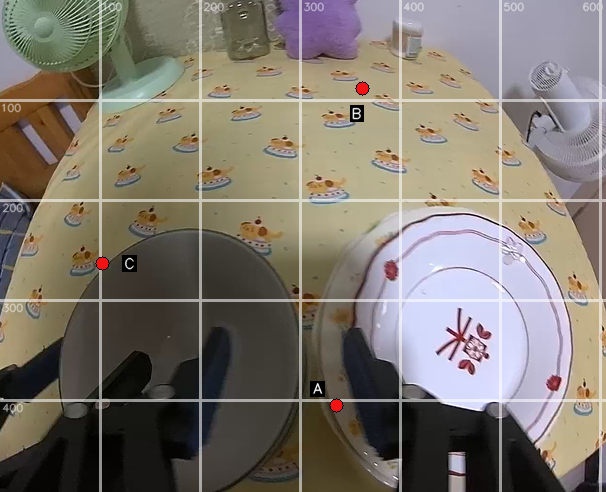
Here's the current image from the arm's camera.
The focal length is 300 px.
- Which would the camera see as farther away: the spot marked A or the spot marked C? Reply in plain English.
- That would be the spot marked C.
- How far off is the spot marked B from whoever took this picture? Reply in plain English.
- That's 37.3 cm.
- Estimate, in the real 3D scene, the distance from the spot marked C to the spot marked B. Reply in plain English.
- About 39.1 cm apart.
